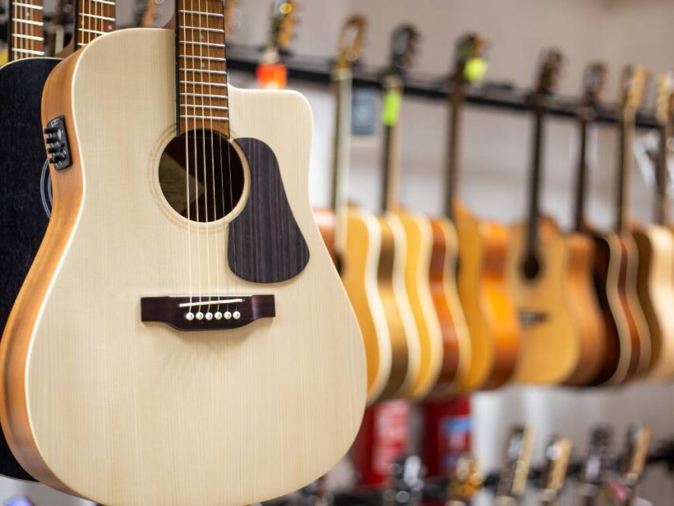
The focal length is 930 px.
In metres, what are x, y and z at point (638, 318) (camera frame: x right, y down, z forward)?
(0.95, 0.20, 2.90)

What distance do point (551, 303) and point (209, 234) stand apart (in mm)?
1806

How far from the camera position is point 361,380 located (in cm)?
128

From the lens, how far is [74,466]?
107cm

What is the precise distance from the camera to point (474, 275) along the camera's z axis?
2638mm

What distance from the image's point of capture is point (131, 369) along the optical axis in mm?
1118

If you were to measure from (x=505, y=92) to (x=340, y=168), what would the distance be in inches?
35.7

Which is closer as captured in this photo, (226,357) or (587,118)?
(226,357)

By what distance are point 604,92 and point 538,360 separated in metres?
1.57

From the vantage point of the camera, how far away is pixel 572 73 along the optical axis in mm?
3732

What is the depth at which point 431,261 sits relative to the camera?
2551 millimetres

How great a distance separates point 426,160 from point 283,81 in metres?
1.16

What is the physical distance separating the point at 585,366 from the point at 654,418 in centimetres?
122

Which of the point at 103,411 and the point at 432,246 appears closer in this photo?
the point at 103,411

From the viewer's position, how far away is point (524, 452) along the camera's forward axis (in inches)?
116

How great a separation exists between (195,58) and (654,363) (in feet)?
7.16

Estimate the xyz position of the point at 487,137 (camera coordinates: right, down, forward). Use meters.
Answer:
(0.55, -0.42, 3.42)

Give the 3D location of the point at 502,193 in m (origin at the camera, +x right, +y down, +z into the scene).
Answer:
(0.62, -0.22, 3.47)

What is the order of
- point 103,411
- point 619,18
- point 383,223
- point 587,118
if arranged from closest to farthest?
1. point 103,411
2. point 383,223
3. point 587,118
4. point 619,18

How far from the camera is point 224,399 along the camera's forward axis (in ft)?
3.83

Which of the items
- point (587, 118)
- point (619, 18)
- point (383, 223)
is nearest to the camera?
point (383, 223)

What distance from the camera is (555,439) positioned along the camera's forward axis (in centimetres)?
300

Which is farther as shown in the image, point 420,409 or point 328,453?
point 420,409
